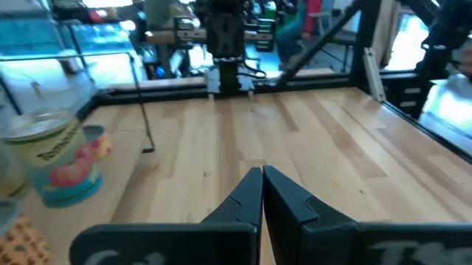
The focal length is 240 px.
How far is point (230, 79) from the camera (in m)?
0.64
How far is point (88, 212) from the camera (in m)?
0.27
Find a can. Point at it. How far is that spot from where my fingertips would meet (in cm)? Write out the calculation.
Where the fingertips would meet: at (260, 176), depth ≈ 11.0 cm
Can: at (43, 136), depth ≈ 23.4 cm
Ahead = object depth - fingertip depth = 23.4 - 11.0 = 12.4 cm
Right of the fingertips ≈ -20.3 cm
Down from the fingertips ≈ -1.7 cm
Distance = √(ahead² + right² + down²) = √(12.4² + (-20.3)² + (-1.7)²) = 23.8 cm
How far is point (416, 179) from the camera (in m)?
0.35
